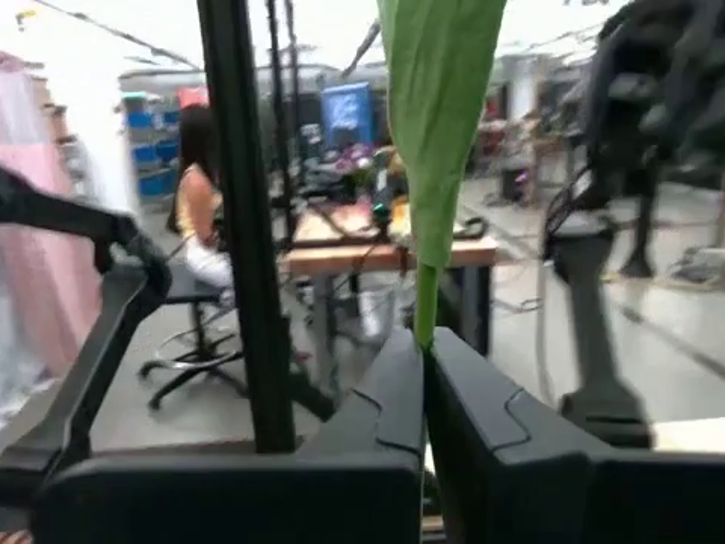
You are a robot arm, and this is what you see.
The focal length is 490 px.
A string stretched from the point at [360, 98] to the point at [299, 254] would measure 5.0 feet.
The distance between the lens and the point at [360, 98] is 9.5 feet.
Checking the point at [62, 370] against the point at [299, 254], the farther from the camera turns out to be the point at [62, 370].
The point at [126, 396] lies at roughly 7.7 feet from the camera.
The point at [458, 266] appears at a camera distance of 6.4 feet.
